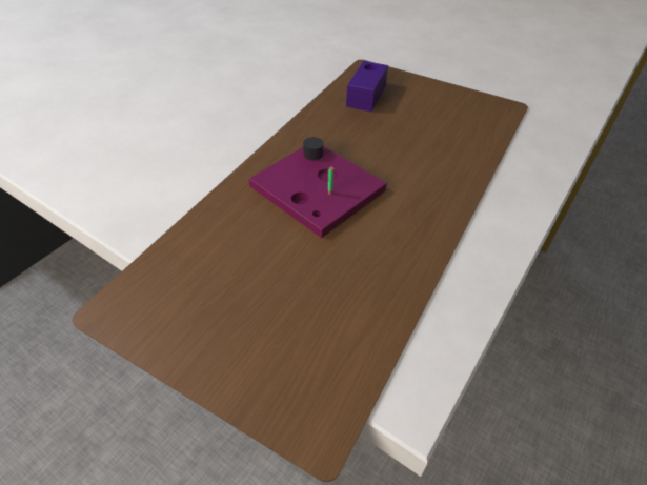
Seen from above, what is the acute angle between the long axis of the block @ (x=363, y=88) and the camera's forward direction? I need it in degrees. 19
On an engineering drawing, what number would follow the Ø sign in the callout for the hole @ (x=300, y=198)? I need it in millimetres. 16
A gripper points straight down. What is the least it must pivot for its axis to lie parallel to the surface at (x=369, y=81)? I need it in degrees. 90
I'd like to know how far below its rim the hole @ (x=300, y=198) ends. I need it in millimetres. 7
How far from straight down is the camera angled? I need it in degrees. 43
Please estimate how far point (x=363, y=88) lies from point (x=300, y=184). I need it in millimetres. 159
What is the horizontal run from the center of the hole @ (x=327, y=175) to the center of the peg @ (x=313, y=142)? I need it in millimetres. 35
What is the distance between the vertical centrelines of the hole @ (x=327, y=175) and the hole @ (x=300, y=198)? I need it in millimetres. 41
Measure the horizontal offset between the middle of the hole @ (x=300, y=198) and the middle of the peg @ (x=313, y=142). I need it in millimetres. 66
